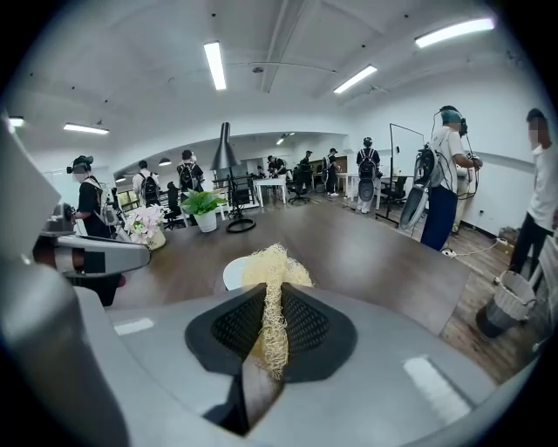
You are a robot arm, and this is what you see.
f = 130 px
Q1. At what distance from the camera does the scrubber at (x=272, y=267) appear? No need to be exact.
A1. ~11 centimeters

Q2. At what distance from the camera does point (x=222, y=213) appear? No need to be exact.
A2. ~281 centimeters

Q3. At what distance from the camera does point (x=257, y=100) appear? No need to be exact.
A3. ~276 centimeters

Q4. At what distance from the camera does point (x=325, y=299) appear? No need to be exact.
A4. ~8 centimeters

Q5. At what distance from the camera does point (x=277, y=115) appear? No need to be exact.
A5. ~305 centimeters

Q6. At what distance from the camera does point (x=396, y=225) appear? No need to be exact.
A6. ~189 centimeters

